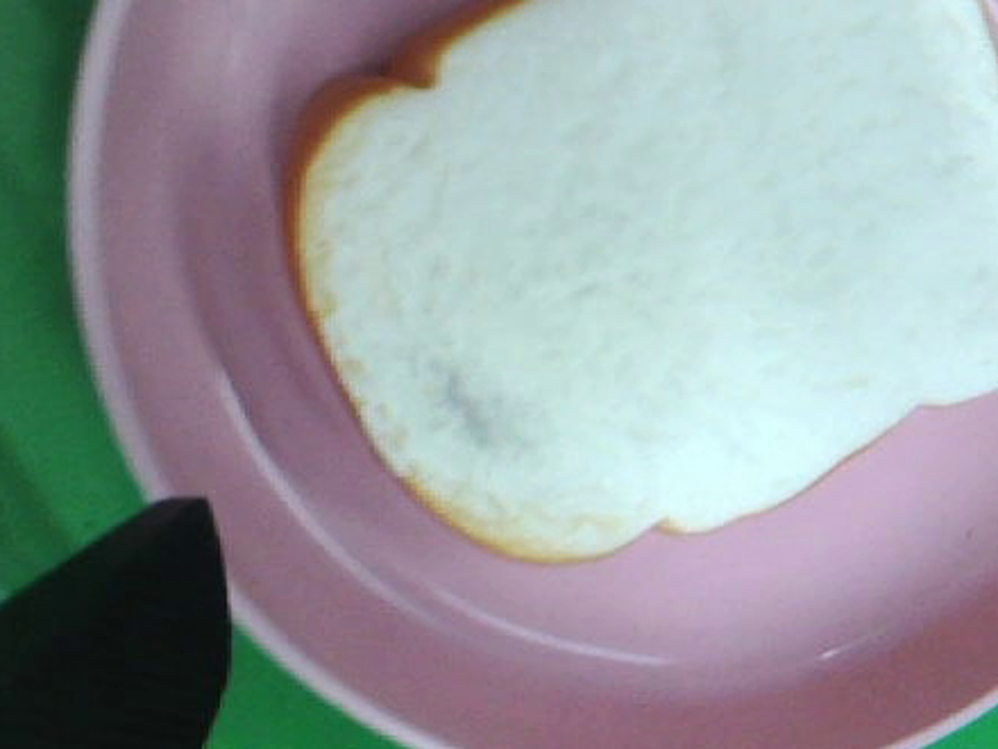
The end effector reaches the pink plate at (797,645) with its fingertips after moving 4 centimetres right, 8 centimetres down and 8 centimetres forward.
